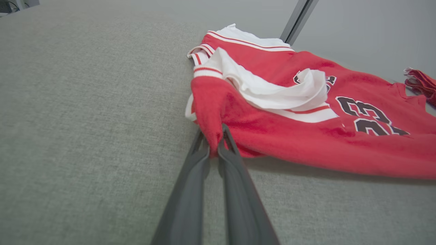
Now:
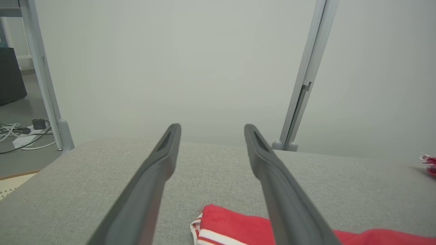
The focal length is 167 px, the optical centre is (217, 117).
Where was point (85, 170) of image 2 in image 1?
[66, 10]
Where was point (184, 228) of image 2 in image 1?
[179, 57]
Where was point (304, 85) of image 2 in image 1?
out of view
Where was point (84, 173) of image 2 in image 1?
[65, 11]
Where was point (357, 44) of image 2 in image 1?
out of view
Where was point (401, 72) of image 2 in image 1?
out of view
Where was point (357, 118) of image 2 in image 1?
[357, 35]
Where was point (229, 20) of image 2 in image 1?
out of view
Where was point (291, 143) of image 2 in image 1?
hidden
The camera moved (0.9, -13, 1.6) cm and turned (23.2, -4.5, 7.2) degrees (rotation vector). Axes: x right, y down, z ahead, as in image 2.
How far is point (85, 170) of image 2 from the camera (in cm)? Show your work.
Match in image 1: (66, 10)
Lens distortion: too large to triangulate
Depth by eye ~ 31.5 cm
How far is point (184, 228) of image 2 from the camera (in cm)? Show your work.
Match in image 1: (179, 57)
Lens distortion: small
Without the rotation = (179, 57) rotated by (-23.2, 4.5, -7.2) degrees = (192, 131)
Shift in y = 131 - 228 = -97 px
Pixels from centre = 131 - 117 = 14 px
Depth = (focal length * move down - pixels from centre * move ahead) / shift = (167 * (-13) - 14 * 1.6) / (-97) = (-2171 - 22.4) / (-97) = -2193.4 / (-97) = 22.6 cm
